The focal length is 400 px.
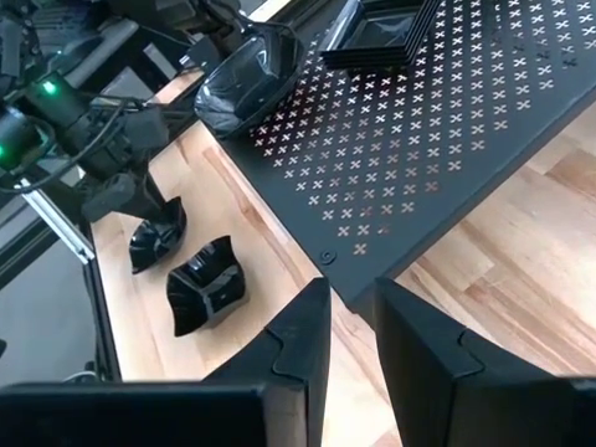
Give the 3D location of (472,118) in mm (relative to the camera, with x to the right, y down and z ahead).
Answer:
(94, -56, 211)

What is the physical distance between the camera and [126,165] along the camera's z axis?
468 millimetres

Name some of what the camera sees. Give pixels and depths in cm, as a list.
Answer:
- tray [497,112]: 20.5 cm

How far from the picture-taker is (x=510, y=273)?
0.307 m

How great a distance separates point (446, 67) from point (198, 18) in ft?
1.507

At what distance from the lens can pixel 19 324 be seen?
205.2 centimetres

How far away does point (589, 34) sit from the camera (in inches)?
8.02

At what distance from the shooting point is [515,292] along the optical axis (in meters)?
0.298

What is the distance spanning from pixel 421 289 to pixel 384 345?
26.0 cm

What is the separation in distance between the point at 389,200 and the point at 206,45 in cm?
55.7

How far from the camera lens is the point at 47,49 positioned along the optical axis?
1.037m

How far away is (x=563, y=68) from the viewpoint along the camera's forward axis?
20.0cm

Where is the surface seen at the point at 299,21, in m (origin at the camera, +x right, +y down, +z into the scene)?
(0.004, -0.330, 0.660)

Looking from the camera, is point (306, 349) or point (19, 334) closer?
point (306, 349)

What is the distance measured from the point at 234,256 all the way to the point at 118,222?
0.930ft

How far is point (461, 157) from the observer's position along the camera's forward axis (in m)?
0.202

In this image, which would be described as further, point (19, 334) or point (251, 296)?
point (19, 334)

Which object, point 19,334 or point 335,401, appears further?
point 19,334
